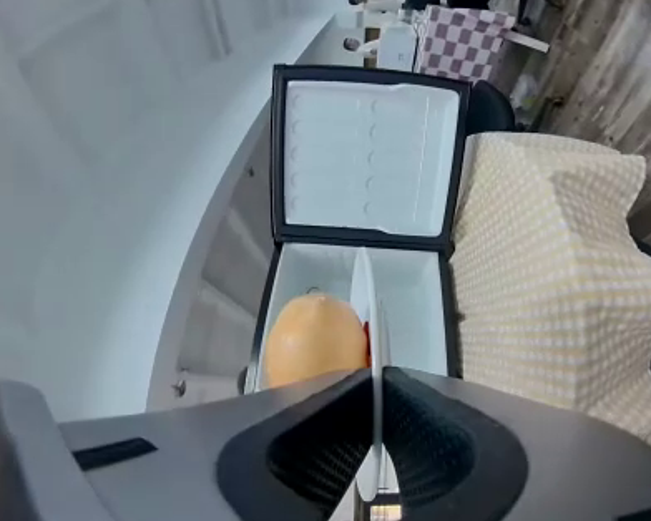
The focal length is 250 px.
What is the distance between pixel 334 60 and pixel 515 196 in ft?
15.83

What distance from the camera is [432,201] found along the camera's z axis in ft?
1.74

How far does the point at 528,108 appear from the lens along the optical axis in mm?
1073

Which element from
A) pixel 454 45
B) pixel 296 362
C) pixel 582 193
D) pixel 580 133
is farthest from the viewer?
pixel 454 45

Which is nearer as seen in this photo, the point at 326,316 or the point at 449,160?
the point at 326,316

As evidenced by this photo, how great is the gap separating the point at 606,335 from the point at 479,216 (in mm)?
345

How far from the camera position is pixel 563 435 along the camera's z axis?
3.9cm

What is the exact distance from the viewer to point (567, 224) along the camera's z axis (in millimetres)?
217

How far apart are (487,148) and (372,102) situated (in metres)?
0.27

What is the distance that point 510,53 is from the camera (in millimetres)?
1157

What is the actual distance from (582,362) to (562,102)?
144.9 cm

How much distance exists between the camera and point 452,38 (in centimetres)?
95.7

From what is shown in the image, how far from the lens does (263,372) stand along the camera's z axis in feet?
1.86

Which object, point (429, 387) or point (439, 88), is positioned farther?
point (439, 88)

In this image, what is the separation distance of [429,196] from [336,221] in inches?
9.04

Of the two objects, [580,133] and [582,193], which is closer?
[582,193]

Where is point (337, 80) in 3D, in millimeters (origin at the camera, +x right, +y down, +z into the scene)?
(11, -396, 480)

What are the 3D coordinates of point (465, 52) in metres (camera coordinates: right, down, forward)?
(0.729, -1.189, 0.992)

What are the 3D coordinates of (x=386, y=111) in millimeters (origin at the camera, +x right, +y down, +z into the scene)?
(121, -327, 484)

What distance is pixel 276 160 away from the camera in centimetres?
57.8

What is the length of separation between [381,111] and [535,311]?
492 millimetres

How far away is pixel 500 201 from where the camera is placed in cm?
37.2

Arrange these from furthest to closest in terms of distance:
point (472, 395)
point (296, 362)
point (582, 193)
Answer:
point (582, 193)
point (296, 362)
point (472, 395)
